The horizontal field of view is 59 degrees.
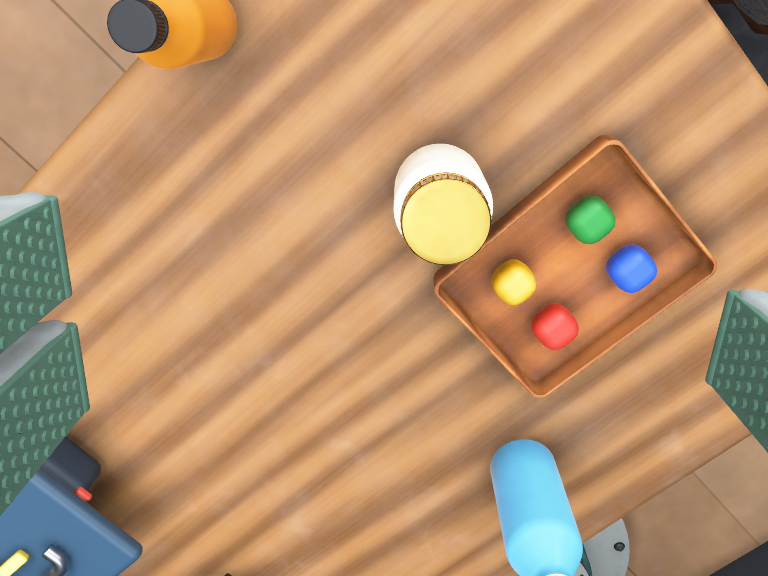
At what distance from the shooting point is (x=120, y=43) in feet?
1.22

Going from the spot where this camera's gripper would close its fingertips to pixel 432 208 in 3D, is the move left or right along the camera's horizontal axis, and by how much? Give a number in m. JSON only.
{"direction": "right", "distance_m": 0.029}

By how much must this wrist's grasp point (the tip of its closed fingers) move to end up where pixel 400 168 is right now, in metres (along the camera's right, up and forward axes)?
(0.010, 0.100, 0.348)

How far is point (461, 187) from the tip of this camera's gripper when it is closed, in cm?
27.7

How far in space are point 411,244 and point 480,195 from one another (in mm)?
55

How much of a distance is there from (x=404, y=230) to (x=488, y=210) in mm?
56

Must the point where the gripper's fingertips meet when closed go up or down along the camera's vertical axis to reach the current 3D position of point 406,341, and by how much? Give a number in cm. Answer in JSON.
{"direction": "down", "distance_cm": 3.8}

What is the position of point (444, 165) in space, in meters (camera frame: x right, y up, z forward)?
(0.041, 0.083, 0.462)

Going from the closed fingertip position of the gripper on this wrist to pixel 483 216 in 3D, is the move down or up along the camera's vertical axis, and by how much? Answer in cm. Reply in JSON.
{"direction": "up", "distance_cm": 5.5}

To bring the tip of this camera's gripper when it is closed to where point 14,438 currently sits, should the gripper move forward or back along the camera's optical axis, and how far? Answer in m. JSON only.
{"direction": "back", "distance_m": 0.024}

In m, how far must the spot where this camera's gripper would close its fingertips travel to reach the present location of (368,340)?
0.42

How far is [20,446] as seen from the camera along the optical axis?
0.15 meters

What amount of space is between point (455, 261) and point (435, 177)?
0.06m

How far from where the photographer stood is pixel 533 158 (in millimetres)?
531

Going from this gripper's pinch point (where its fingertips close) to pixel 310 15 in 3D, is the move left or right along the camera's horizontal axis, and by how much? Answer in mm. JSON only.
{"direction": "left", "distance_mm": 56}

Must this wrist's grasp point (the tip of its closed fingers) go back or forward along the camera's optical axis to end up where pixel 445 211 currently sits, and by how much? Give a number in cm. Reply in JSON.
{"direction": "forward", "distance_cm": 26.9}

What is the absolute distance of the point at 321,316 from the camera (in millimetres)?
586

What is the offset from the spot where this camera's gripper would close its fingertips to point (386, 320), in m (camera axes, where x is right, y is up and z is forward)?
(-0.001, -0.019, 0.411)

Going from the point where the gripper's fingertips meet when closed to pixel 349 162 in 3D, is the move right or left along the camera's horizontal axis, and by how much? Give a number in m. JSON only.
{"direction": "left", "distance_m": 0.030}

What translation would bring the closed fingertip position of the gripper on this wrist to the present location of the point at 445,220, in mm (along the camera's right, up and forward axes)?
(38, 53, 271)
